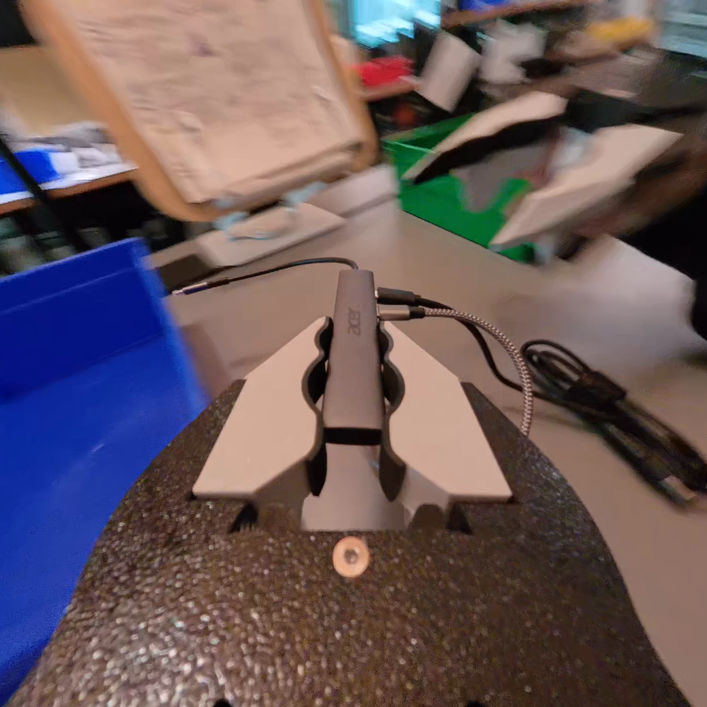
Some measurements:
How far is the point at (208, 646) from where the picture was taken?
Around 4.1 cm.
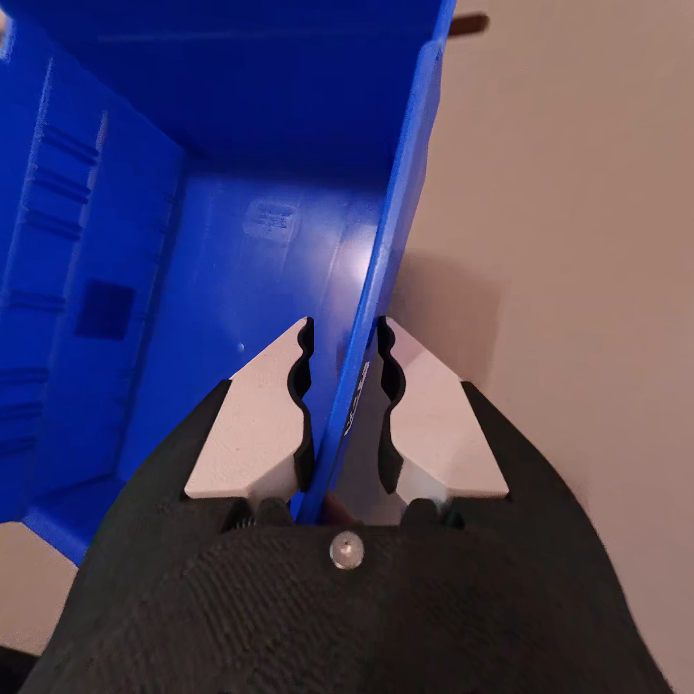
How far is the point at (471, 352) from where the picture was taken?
Around 23.2 cm.
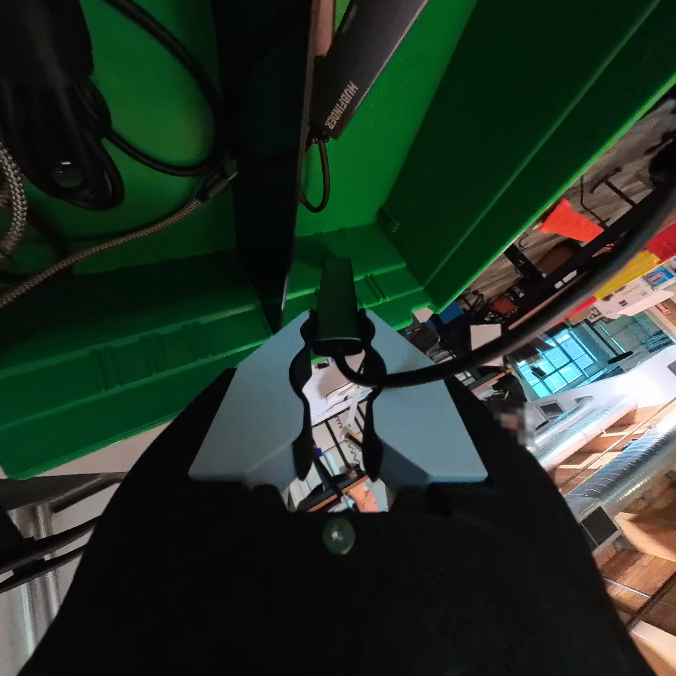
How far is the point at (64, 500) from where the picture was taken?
Around 296.7 cm.
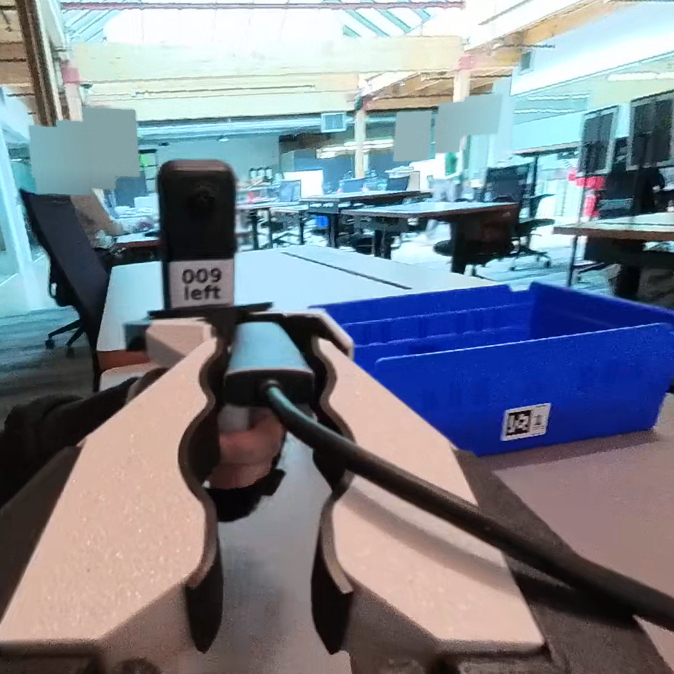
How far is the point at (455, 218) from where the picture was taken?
Around 369.2 cm.
